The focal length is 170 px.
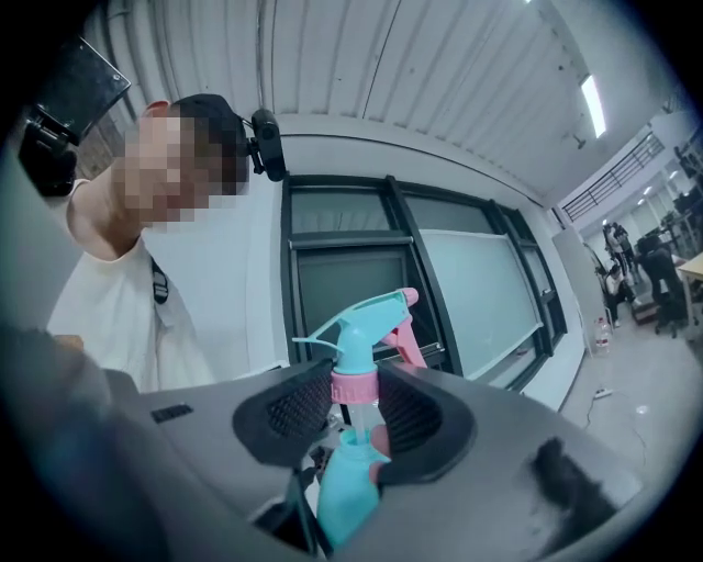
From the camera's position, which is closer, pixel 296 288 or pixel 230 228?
pixel 230 228

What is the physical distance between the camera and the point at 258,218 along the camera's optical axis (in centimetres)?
66.9

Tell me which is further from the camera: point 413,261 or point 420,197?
point 420,197

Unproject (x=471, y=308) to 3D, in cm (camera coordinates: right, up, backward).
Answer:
(98.5, -23.8, -121.7)

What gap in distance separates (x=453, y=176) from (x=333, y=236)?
160.6 cm

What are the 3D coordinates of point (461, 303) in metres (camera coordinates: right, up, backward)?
(0.875, -0.186, -1.210)

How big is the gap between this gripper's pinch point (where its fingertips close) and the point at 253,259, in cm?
65.2

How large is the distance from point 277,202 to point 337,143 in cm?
72.5

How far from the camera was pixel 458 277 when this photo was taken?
1296 mm

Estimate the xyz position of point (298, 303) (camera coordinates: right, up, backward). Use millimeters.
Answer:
(-299, -120, -845)

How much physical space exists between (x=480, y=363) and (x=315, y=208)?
1.891 m

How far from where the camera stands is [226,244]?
1.944 feet

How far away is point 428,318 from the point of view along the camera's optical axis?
1057 mm

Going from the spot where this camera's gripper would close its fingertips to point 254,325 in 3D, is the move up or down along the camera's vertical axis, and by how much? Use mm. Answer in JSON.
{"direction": "down", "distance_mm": 105}

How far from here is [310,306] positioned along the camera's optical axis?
3.430 ft

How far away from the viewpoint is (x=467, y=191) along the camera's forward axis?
173.2 cm

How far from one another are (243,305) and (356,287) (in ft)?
2.435

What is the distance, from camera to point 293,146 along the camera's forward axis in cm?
99.8

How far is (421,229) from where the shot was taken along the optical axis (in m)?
1.396

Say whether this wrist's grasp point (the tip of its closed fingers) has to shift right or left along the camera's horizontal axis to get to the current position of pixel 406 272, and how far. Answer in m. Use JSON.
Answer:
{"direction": "right", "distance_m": 0.406}

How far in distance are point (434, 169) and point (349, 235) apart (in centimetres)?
126.5

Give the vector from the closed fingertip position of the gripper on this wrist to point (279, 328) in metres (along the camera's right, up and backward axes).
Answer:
(-0.314, -0.152, -0.551)

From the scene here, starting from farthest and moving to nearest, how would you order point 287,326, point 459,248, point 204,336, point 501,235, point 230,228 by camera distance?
1. point 501,235
2. point 459,248
3. point 287,326
4. point 230,228
5. point 204,336

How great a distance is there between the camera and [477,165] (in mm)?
1487

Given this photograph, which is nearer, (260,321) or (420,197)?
(260,321)

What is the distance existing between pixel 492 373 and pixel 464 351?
67.0 centimetres

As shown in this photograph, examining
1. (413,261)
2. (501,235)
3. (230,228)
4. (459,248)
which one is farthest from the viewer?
(501,235)
